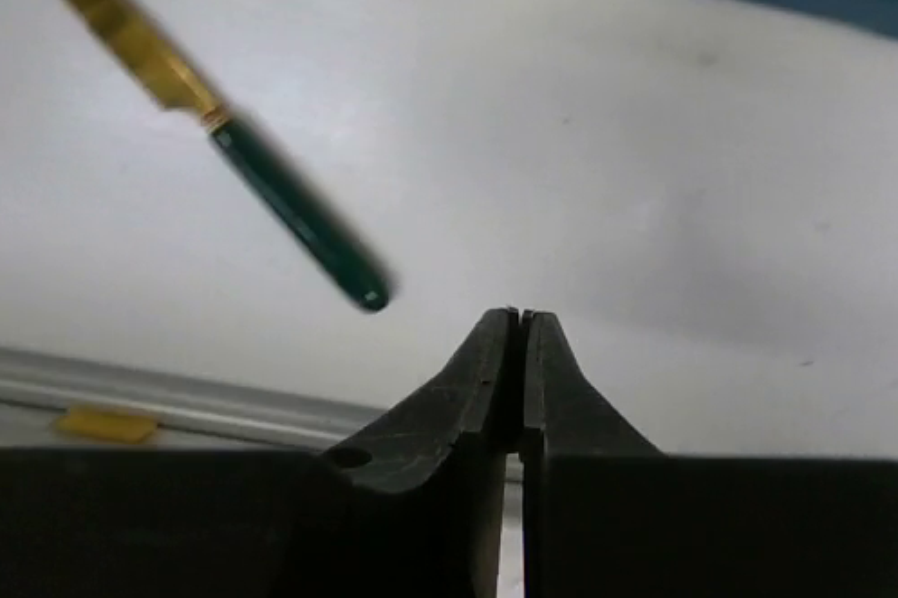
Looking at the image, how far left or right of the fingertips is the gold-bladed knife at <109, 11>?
Just about 12.5 cm left.
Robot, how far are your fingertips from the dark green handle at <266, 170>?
About 12.6 cm from the dark green handle at <266, 170>.
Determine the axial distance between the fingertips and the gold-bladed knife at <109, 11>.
About 10.2 cm along the axis.
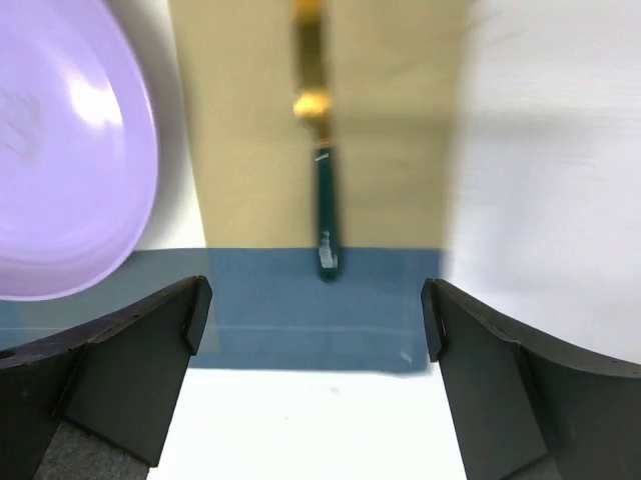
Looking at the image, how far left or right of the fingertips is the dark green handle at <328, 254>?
Just about 0.4 cm right.
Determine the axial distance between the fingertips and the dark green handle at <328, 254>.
About 6.6 cm along the axis.
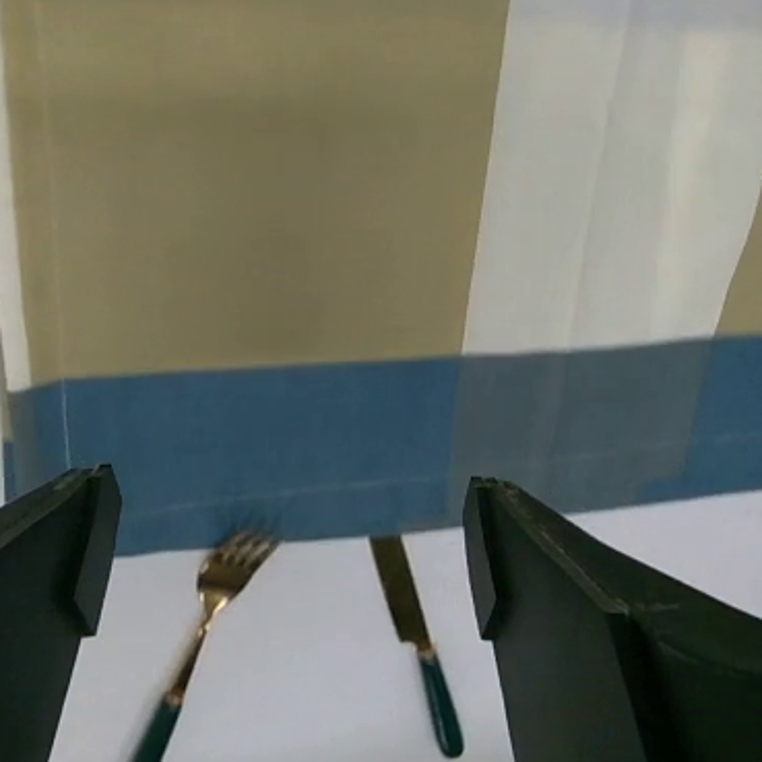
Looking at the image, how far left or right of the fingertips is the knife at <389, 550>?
Just about 3.9 cm right.
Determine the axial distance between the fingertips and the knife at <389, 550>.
About 11.1 cm along the axis.
